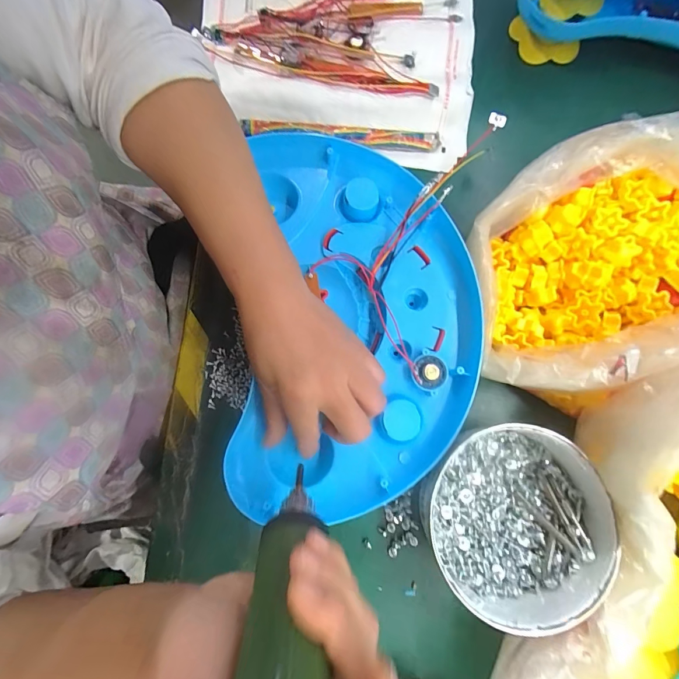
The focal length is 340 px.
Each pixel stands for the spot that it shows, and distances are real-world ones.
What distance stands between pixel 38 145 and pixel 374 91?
0.310m

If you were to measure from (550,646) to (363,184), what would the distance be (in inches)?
15.87

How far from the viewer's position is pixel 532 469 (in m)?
0.302

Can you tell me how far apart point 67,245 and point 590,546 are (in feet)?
1.366

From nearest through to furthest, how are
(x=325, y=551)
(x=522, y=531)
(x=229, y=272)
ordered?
(x=325, y=551), (x=229, y=272), (x=522, y=531)

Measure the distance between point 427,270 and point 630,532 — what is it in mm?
249

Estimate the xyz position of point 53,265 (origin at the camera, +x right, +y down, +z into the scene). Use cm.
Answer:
(-15.5, -4.0, 18.5)

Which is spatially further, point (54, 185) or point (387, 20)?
point (387, 20)

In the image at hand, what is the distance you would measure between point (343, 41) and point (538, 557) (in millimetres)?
531

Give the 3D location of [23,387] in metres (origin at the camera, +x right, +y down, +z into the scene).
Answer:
(-0.154, 0.023, 0.167)

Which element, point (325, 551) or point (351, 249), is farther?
point (351, 249)

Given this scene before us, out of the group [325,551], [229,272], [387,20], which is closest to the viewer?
[325,551]

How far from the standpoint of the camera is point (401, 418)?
0.920 ft

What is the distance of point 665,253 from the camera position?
0.939ft

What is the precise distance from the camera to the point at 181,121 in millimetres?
226

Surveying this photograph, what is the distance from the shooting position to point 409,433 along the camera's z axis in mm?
277

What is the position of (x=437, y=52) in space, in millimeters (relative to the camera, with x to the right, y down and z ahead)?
(112, -325, 388)

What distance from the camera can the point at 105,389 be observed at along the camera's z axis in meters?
0.213

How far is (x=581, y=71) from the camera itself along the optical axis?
405mm

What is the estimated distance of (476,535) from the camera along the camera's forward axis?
0.956 feet

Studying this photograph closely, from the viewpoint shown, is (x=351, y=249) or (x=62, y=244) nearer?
(x=62, y=244)

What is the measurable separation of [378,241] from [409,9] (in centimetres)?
28.8

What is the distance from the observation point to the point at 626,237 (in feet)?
0.935
